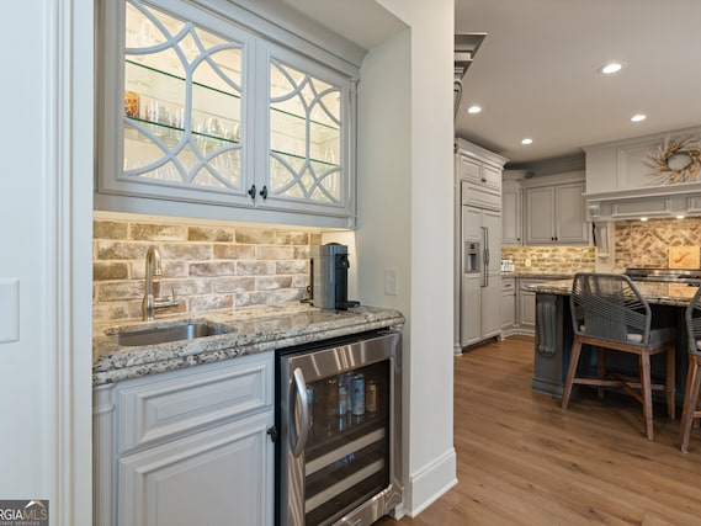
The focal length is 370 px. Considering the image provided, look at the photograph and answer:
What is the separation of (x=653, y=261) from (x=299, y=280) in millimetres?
5148

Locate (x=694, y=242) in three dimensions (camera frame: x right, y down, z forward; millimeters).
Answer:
(4345, -264, 4551)

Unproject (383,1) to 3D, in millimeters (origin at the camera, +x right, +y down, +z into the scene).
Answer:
(142, -1094, 1561)

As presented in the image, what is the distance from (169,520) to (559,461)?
2.07m

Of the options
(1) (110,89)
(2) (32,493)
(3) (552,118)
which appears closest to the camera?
(2) (32,493)

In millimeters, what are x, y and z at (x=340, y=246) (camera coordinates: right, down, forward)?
(-44, -75, 1766)

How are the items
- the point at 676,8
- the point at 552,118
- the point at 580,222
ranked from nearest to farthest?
1. the point at 676,8
2. the point at 552,118
3. the point at 580,222

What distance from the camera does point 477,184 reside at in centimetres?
471

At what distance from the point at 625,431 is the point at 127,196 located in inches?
125

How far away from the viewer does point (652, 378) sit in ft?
9.70

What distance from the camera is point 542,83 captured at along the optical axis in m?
3.27

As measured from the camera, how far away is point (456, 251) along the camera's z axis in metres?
4.46

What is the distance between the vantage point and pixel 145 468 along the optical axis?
103 cm

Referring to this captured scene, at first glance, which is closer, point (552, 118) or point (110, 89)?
point (110, 89)

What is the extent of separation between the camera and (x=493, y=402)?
120 inches

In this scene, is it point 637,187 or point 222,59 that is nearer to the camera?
point 222,59

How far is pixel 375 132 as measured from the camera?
1.86 m

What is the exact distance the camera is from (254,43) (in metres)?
1.54

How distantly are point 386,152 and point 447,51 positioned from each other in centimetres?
64

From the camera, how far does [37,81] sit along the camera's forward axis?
2.61ft

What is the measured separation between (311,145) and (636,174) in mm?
4814

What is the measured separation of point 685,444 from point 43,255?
10.5 ft

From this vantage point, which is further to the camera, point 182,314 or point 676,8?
point 676,8
